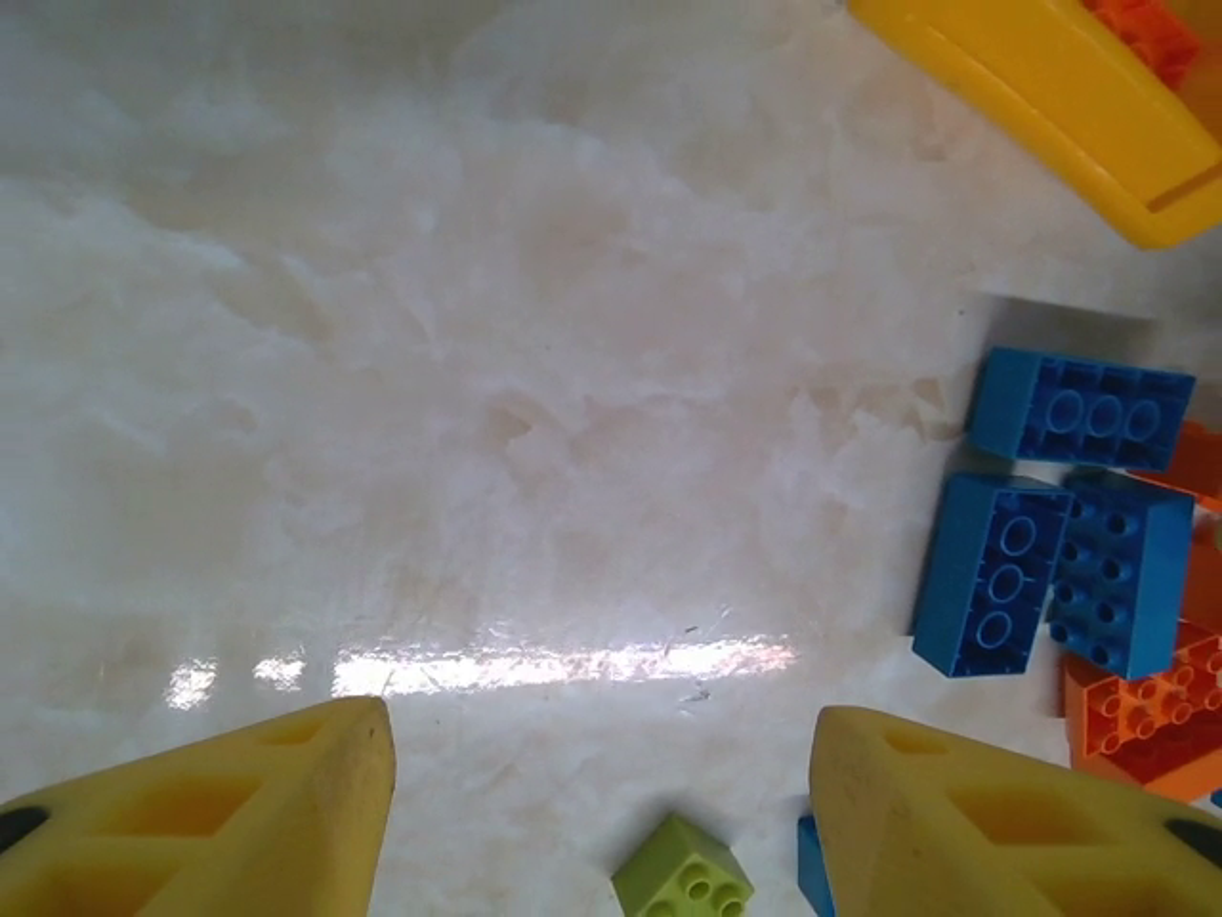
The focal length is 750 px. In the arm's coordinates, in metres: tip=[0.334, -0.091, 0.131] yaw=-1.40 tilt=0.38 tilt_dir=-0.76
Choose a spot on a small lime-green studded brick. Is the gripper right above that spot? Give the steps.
Small lime-green studded brick: pixel (686, 877)
Going straight down, the gripper lands at: (469, 493)
Error right in the picture ≈ 0.061 m
Error up in the picture ≈ -0.124 m
Picture right, in the arm's axes = (cos(yaw), sin(yaw)) = (cos(-1.40), sin(-1.40)) = (0.170, -0.985)
Picture up, in the arm's axes = (-sin(yaw), cos(yaw)) = (0.985, 0.170)
Move = error right · picture right + error up · picture up = 0.061 · (0.170, -0.985) + (-0.124) · (0.985, 0.170) = (-0.112, -0.081) m
Target = tip + move = (0.334, -0.091) + (-0.112, -0.081) = (0.222, -0.172) m
Distance to move = √((-0.112)² + (-0.081)²) = 0.138 m
Lined up (within 0.02 m)? 0.138 ≥ 0.02, so no
